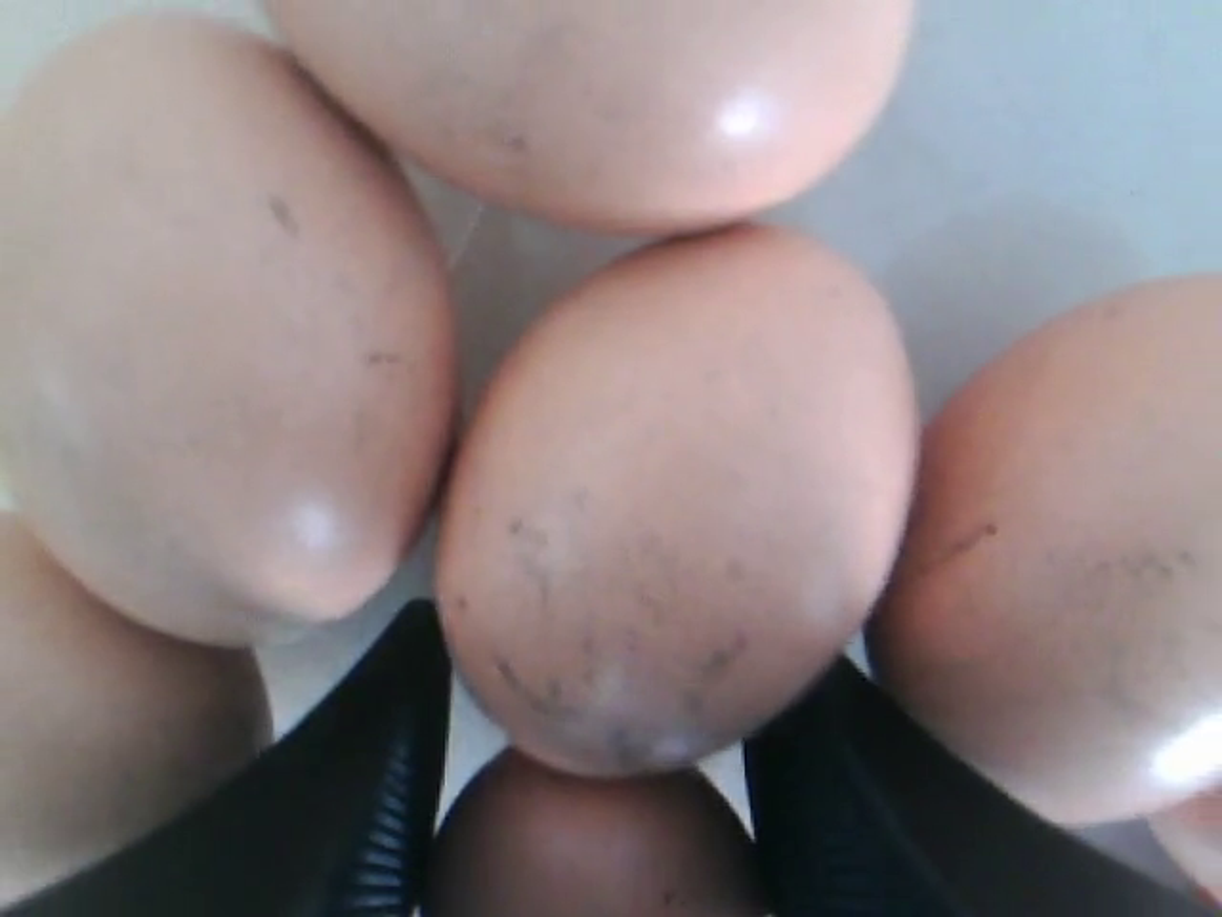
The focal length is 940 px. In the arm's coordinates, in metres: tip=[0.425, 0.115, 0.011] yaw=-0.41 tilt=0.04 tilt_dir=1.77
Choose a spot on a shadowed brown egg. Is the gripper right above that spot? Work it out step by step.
Shadowed brown egg: pixel (592, 849)
Spot straight below the gripper: (603, 669)
Offset right in the picture ~ 0.000 m
Offset up in the picture ~ 0.003 m
Picture right, in the arm's axes = (cos(yaw), sin(yaw)) = (cos(-0.41), sin(-0.41)) = (0.917, -0.399)
Picture up, in the arm's axes = (-sin(yaw), cos(yaw)) = (0.399, 0.917)
Move = offset right * picture right + offset up * picture up = 0.000 * (0.917, -0.399) + 0.003 * (0.399, 0.917) = (0.001, 0.003) m
New position = tip + move = (0.425, 0.115) + (0.001, 0.003) = (0.426, 0.118) m
Distance to move = sqrt(0.001**2 + 0.003**2) = 0.003 m
Lined up (within 0.02 m)? 0.003 < 0.02, so yes
